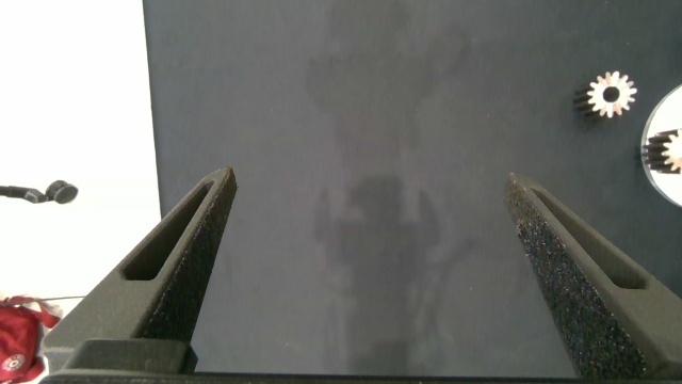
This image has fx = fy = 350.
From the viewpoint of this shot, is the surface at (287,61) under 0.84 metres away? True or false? true
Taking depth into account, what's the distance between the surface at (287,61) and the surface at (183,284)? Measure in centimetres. I'd say 33.9 centimetres.
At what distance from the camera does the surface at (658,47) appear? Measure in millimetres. It's 336 millimetres away.
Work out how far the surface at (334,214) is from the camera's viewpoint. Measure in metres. Close to 0.385 metres.
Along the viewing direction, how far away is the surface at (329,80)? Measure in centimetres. That's 37.4 centimetres.
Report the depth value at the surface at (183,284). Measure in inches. The depth is 3.2 inches.
